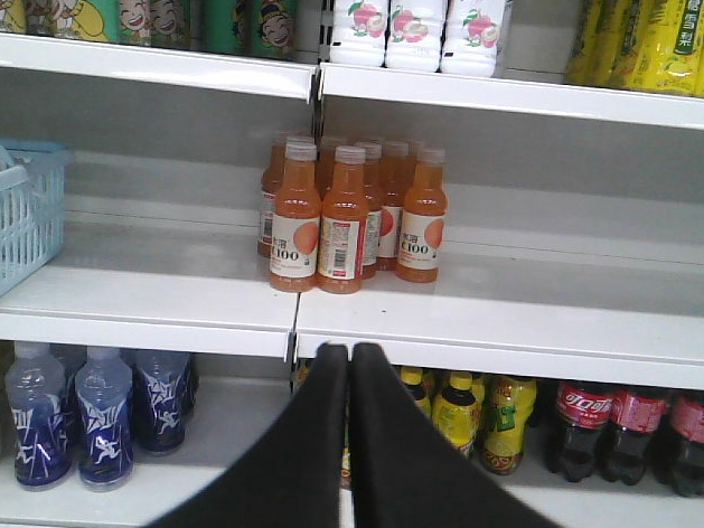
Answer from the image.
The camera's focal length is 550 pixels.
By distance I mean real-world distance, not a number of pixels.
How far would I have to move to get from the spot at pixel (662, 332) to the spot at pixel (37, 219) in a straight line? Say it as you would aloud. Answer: eighty-two centimetres
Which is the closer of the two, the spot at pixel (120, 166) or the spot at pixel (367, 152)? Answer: the spot at pixel (367, 152)
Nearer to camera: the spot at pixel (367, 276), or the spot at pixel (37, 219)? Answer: the spot at pixel (37, 219)
